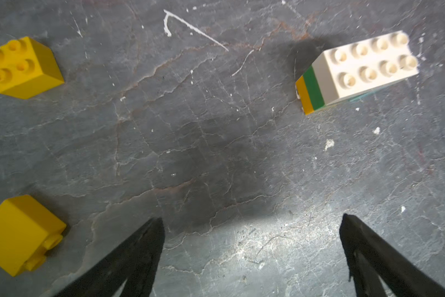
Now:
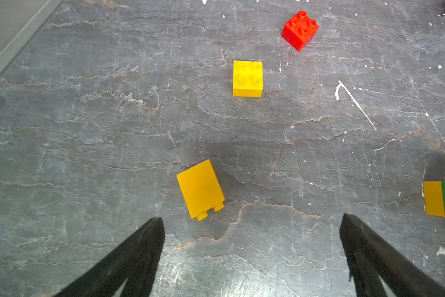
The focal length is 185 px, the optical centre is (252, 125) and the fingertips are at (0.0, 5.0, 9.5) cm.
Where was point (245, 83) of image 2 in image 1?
[11, 77]
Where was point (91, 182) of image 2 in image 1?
out of view
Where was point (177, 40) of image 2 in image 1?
out of view
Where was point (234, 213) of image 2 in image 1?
[85, 233]
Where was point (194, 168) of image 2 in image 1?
out of view
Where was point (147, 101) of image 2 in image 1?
out of view
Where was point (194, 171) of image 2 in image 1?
out of view
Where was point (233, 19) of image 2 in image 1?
out of view
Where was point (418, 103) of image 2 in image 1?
out of view
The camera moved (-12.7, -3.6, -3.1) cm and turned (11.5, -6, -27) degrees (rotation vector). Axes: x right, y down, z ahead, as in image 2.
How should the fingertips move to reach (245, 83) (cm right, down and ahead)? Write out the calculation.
In image 1: (11, 77)
Lens distortion: small
Without the rotation = (11, 77) rotated by (-11.5, 6, 27) degrees = (102, 36)
Disparity in x = 102 − 245 = -143 px
Pixels from centre = 102 − 252 = -150 px
Depth = (focal length × move right − pixels from centre × move ahead) / disparity = (185 × (-12.7) − (-150) × (-3.1)) / (-143) = (-2349.5 − 465) / (-143) = -2814.5 / (-143) = 19.7 cm
Right of the camera ≈ -0.8 cm
Down from the camera ≈ -4.1 cm
Offset = (right, down, depth) − fingertips = (-0.8, -4.1, 19.7) − (0.0, 5.0, 9.5) = (-0.8, -9.1, 10.2) cm
Between the fingers? no
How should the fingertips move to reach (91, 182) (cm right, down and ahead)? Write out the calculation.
In image 1: out of view, so can't triangulate
Depth by eye ≈ 17.2 cm
Right of the camera ≈ -15.0 cm
Down from the camera ≈ 5.1 cm
Offset = (right, down, depth) − fingertips = (-15.0, 5.1, 17.2) − (0.0, 5.0, 9.5) = (-15.0, 0.1, 7.7) cm
Between the fingers? no
